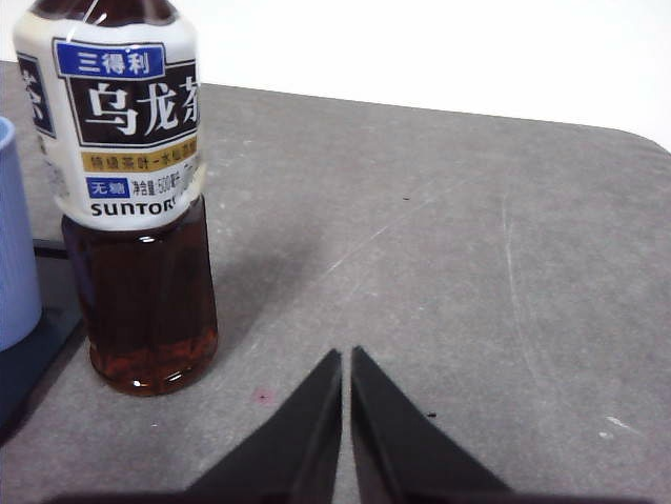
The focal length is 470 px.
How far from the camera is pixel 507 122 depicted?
665mm

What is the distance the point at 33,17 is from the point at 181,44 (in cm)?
4.6

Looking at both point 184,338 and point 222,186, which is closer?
point 184,338

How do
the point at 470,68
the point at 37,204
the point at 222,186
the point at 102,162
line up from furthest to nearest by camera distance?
the point at 470,68
the point at 222,186
the point at 37,204
the point at 102,162

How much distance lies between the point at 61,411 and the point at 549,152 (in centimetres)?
56.8

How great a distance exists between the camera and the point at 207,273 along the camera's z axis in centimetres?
23.2

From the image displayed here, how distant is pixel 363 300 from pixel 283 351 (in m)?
0.071

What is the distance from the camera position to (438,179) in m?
0.488

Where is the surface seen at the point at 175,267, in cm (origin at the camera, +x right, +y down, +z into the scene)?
(-6.9, 0.7, 20.7)

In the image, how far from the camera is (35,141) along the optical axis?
468mm

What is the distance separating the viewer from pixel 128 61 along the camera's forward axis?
0.506 feet

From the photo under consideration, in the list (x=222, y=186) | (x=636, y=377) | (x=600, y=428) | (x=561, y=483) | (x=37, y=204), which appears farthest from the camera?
(x=222, y=186)

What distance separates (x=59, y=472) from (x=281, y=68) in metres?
0.565

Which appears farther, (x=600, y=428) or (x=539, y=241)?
(x=539, y=241)

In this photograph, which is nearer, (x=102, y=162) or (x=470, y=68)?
(x=102, y=162)

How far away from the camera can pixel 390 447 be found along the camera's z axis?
7.7cm

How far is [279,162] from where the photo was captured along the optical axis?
1.589 feet

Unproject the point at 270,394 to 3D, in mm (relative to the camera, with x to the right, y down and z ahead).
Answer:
(-34, 75, 251)

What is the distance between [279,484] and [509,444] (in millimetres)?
206

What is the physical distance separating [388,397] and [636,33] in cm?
72.0

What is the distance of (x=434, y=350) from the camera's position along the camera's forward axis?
0.287 meters

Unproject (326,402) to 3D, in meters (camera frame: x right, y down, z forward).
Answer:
(-0.002, 0.029, 0.092)

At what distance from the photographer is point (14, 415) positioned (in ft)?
0.726
